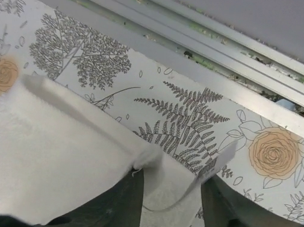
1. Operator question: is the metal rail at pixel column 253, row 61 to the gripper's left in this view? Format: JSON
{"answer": false}
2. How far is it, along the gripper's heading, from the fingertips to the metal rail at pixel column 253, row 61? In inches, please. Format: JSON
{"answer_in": 5.1}
